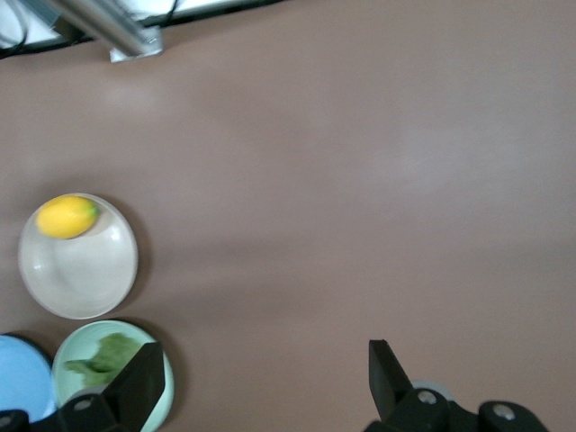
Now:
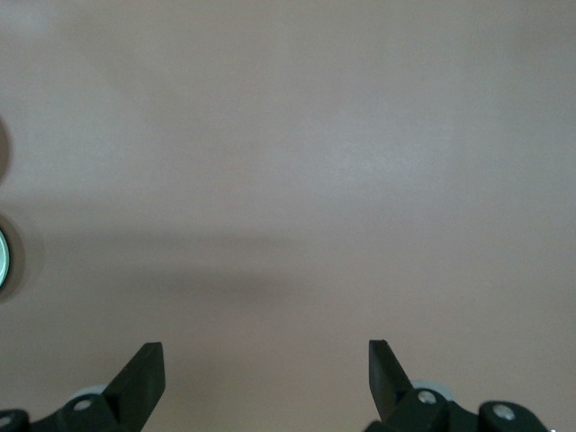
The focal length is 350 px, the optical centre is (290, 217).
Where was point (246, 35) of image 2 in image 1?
[410, 64]
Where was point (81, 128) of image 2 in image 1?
[227, 208]
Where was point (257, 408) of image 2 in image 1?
out of view
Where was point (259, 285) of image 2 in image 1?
[479, 362]
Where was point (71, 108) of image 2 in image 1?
[212, 188]
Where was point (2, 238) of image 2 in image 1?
hidden
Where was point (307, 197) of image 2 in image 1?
[522, 243]
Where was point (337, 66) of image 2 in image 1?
[532, 77]
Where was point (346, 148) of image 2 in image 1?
[562, 174]
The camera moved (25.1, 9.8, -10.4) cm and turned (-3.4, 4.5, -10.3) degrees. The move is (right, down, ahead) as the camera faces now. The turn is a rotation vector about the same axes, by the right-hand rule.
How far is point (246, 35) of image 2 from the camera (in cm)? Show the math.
Match in image 1: (410, 64)
Lens distortion: small
Corrected for the turn = (410, 64) rotated by (3.4, -4.5, 10.3) degrees = (410, 65)
Disparity in x = 410 - 246 = 164 px
Pixels from centre = 410 - 290 = 120 px
Depth = (focal length × move right - pixels from centre × move ahead) / disparity = (350 × 25.1 - 120 × (-10.4)) / 164 = (8785 - (-1248)) / 164 = 10033 / 164 = 61.2 cm
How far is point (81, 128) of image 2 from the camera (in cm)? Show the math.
Match in image 1: (227, 208)
Lens distortion: small
Corrected for the turn = (227, 208) rotated by (3.4, -4.5, 10.3) degrees = (203, 173)
Disparity in x = 203 - 81 = 122 px
Pixels from centre = 203 - 290 = -87 px
Depth = (focal length × move right - pixels from centre × move ahead) / disparity = (350 × 25.1 - (-87) × (-10.4)) / 122 = (8785 - 904.8) / 122 = 7880.2 / 122 = 64.6 cm
